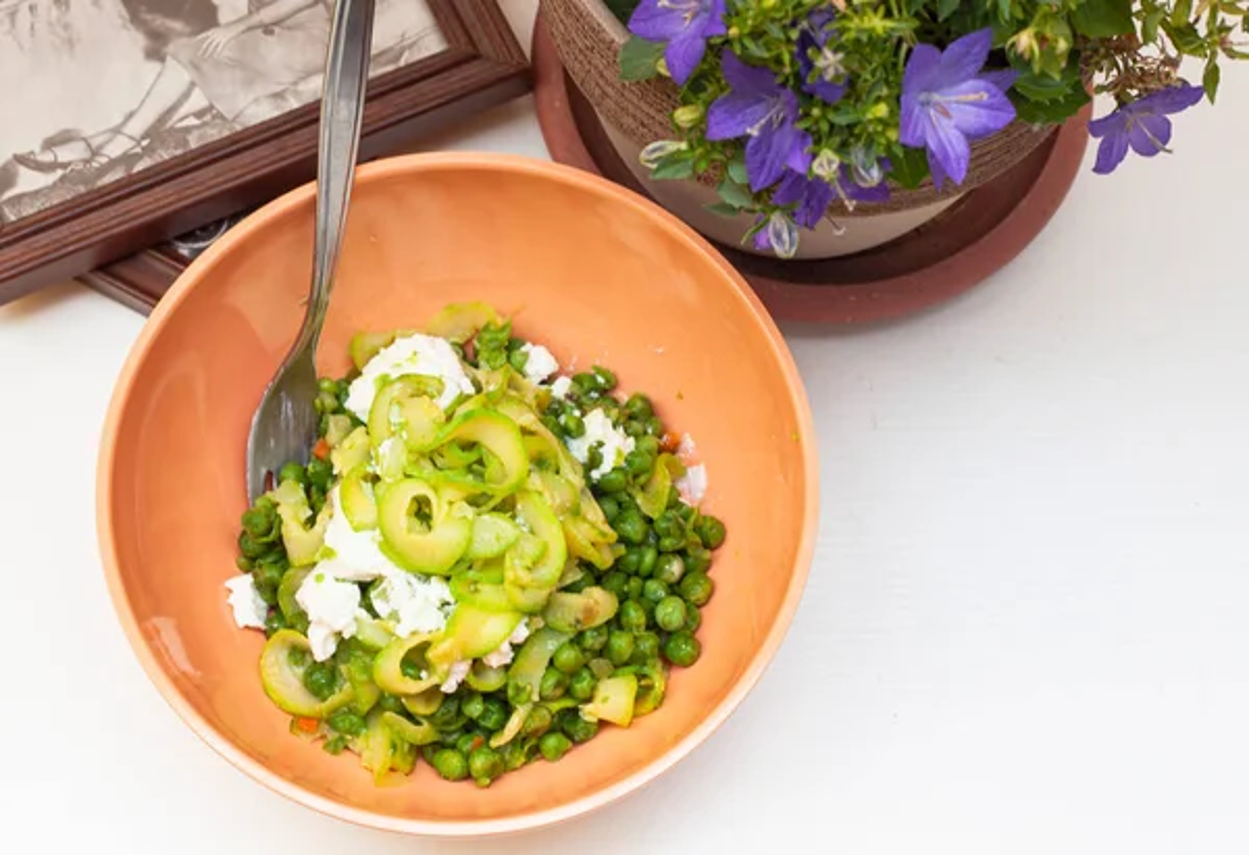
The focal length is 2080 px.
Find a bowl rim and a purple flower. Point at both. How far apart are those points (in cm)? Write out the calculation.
Bowl rim: at (515, 820), depth ≈ 59.5 cm
Purple flower: at (952, 102), depth ≈ 51.4 cm
Offset across the image ≈ 22.3 cm
Depth offset = 59.5 - 51.4 = 8.1 cm
Distance = √(offset across the image² + depth offset²) = √(22.3² + 8.1²) = 23.7 cm
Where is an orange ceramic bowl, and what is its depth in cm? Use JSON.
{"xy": [398, 279], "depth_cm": 67.5}
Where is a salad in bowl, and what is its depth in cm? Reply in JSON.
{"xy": [475, 556], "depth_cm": 61.4}
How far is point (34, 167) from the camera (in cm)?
67.0
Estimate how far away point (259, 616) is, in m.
0.64
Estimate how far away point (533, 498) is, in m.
0.62
